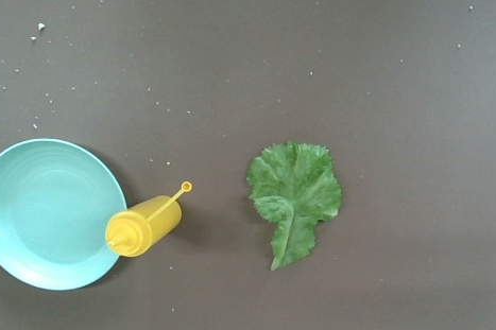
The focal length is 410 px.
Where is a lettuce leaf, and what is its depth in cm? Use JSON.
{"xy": [295, 195], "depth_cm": 53.1}
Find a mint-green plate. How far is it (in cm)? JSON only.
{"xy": [47, 197], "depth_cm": 54.2}
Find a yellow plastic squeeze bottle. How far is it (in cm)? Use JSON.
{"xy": [134, 229], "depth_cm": 39.7}
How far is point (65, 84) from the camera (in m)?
0.521
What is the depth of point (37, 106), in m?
0.526
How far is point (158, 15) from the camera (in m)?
0.505
